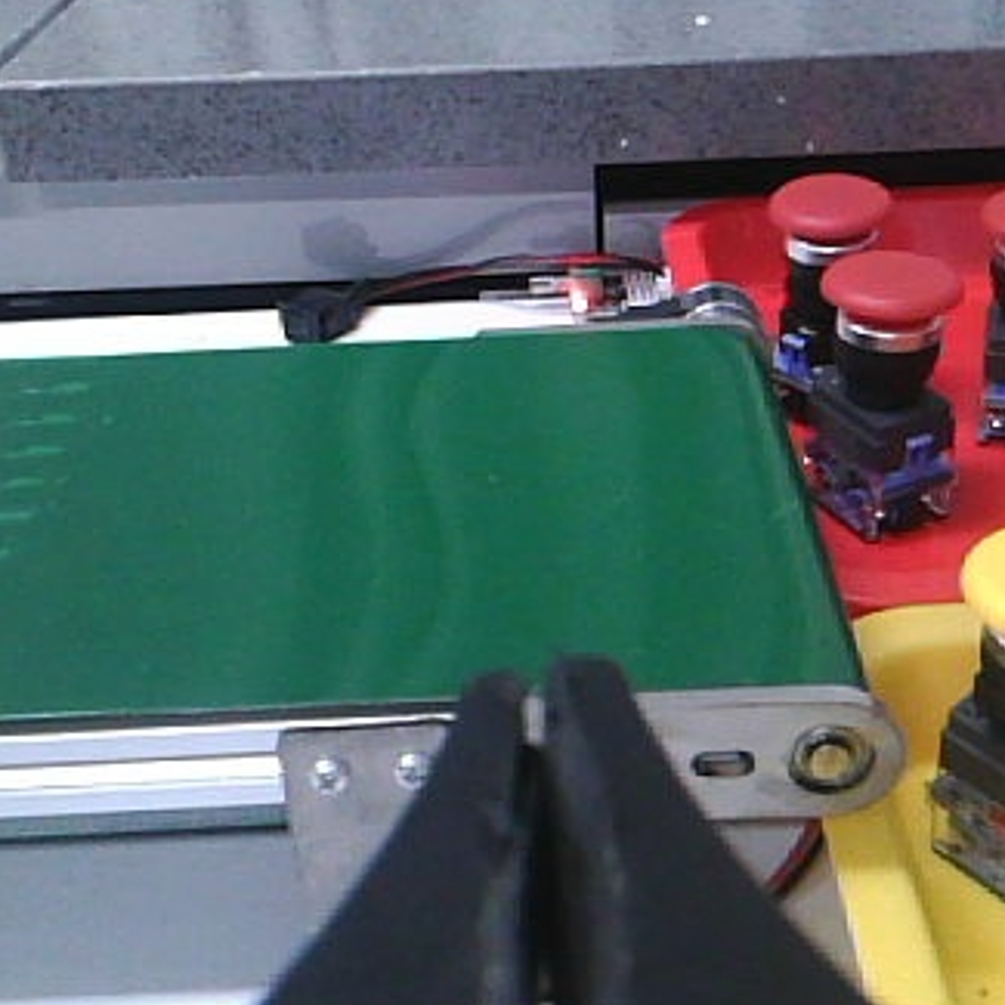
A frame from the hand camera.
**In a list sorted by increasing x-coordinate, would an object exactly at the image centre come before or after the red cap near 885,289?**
before

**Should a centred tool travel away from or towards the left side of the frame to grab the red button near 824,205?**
away from

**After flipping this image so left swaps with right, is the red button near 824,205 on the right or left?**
left

